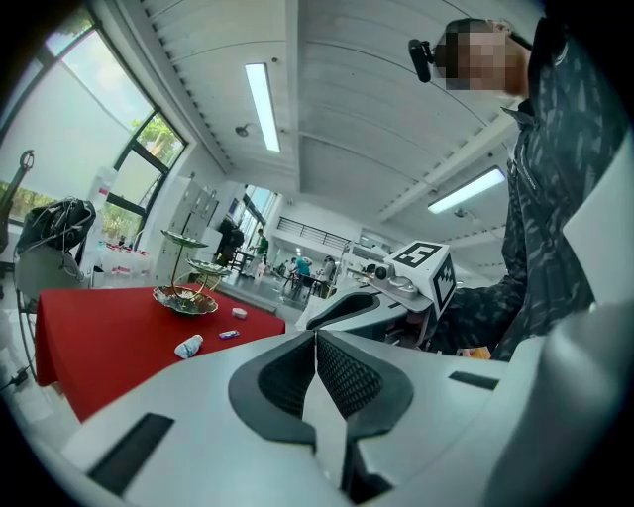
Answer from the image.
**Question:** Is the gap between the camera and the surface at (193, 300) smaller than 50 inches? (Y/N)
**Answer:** Y

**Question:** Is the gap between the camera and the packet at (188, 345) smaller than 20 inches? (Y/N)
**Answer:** Y

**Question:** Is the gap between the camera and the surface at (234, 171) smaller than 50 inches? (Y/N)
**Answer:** N

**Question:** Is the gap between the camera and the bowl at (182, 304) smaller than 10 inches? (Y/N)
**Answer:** N

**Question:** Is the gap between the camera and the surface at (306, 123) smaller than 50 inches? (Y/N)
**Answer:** N

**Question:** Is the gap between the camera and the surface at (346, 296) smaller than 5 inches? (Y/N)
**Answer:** N

